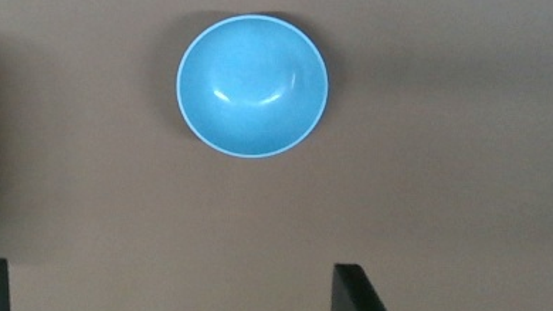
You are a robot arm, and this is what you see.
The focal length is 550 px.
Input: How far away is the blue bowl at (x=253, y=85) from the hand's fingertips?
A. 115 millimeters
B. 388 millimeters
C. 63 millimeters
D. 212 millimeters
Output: B
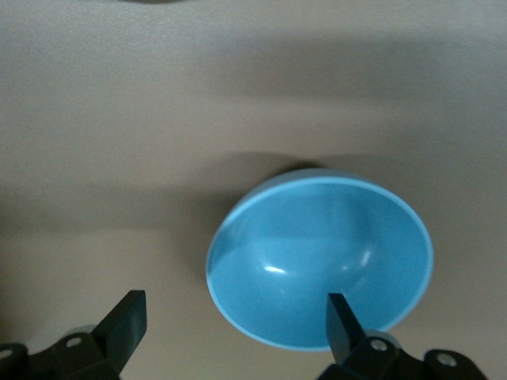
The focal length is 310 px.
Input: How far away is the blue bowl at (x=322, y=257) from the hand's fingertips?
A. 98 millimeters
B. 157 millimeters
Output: A
